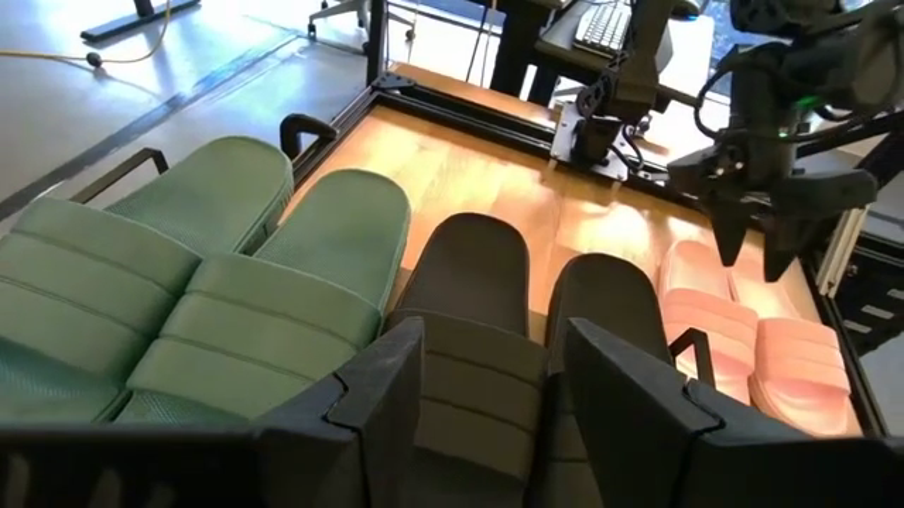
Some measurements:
[request] Which would be closer to the fingertips, the black slides at <480, 352> or the green slides at <212, 282>?
[reply] The black slides.
